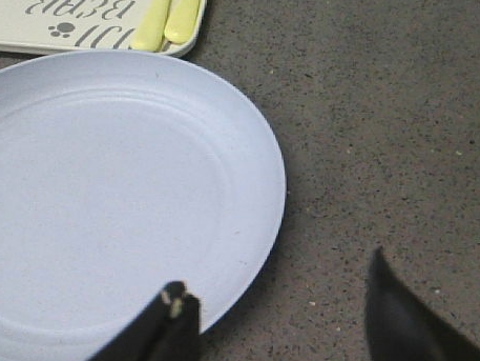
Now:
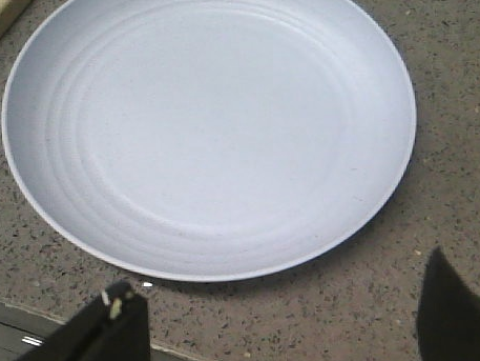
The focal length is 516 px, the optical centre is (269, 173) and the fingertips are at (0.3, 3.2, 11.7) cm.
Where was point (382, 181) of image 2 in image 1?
[262, 240]
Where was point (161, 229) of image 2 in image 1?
[39, 342]
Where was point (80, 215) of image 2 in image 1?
out of view
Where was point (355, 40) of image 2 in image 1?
[221, 107]
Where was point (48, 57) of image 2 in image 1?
out of view
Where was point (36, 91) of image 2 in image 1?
out of view
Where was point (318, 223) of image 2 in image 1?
[207, 296]
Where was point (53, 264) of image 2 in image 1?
out of view
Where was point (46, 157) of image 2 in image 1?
out of view
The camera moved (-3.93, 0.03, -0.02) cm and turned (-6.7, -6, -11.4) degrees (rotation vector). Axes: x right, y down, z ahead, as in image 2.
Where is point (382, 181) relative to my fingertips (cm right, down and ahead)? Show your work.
Match in image 1: (262, 240)
Lens distortion: small
Corrected for the turn = (262, 240) rotated by (6.7, 6, 11.4) degrees = (309, 182)
Parallax in x = 309 - 382 = -73 px
Pixels from centre = 309 - 269 = 40 px
Depth = (focal length · move right - pixels from centre · move ahead) / parallax = (516 · (-3.93) - 40 · (-0.02)) / (-73) = (-2027.88 - (-0.8)) / (-73) = -2027.08 / (-73) = 27.8 cm
Right of the camera = (x - centre x) · depth / focal length = (382 - 269) · 27.8 / 516 = 6.1 cm
Down from the camera = (y - centre y) · depth / focal length = (181 - 173) · 27.8 / 516 = 0.4 cm
From the fingertips = (right, down, depth) - fingertips = (6.1, 0.4, 27.8) - (0.3, 3.2, 11.7) = (5.8, -2.8, 16.1) cm
Between the fingers? no
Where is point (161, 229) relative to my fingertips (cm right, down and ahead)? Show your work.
Match in image 1: (39, 342)
Lens distortion: small
Corrected for the turn = (39, 342) rotated by (6.7, 6, 11.4) degrees = (85, 232)
Parallax in x = 85 - 161 = -76 px
Pixels from centre = 85 - 269 = -184 px
Depth = (focal length · move right - pixels from centre · move ahead) / parallax = (516 · (-3.93) - (-184) · (-0.02)) / (-76) = (-2027.88 - 3.68) / (-76) = -2031.56 / (-76) = 26.7 cm
Right of the camera = (x - centre x) · depth / focal length = (161 - 269) · 26.7 / 516 = -5.6 cm
Down from the camera = (y - centre y) · depth / focal length = (229 - 173) · 26.7 / 516 = 2.9 cm
From the fingertips = (right, down, depth) - fingertips = (-5.6, 2.9, 26.7) - (0.3, 3.2, 11.7) = (-5.9, -0.3, 15.0) cm
Between the fingers? no
